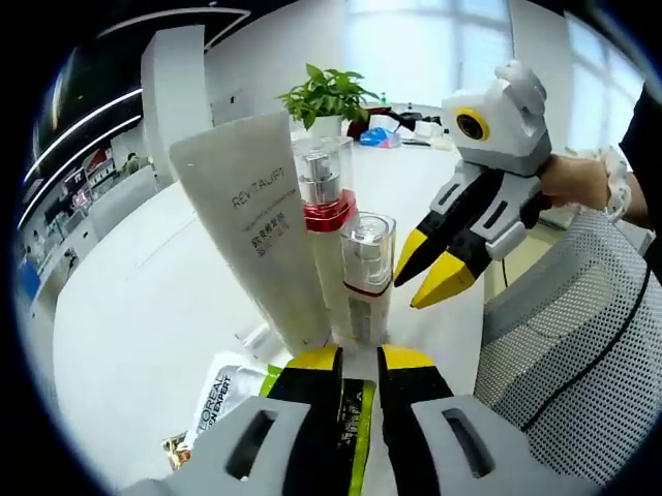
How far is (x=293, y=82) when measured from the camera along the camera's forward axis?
1750mm

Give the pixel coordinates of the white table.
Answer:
(145, 300)

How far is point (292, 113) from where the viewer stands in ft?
2.433

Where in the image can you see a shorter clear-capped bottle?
(367,274)

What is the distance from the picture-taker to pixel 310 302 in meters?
0.121

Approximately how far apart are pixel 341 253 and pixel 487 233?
3.78 inches

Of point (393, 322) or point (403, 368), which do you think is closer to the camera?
point (403, 368)

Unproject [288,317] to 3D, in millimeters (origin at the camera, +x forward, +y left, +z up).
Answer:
(111, 34, -34)

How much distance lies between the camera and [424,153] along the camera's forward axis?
69.2 centimetres

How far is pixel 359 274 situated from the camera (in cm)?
12.9

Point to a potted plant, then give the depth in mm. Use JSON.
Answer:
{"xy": [326, 95], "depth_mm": 655}

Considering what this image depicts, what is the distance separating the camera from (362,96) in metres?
0.756

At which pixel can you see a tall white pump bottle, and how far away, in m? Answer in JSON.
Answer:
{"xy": [329, 207], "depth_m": 0.122}

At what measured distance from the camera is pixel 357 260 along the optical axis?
0.125 metres

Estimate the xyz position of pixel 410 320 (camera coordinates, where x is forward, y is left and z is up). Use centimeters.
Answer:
(20.8, -5.8, -6.7)

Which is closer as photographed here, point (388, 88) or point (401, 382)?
point (401, 382)

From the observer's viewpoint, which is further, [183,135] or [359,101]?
[183,135]

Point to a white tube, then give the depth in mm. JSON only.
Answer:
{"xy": [253, 217], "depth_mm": 76}

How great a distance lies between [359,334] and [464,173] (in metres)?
0.167

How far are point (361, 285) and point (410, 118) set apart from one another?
4.368ft

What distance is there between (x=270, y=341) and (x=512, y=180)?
0.252m

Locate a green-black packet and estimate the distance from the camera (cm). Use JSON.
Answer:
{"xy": [357, 413], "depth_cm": 13.9}

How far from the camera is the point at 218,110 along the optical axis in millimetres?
2153
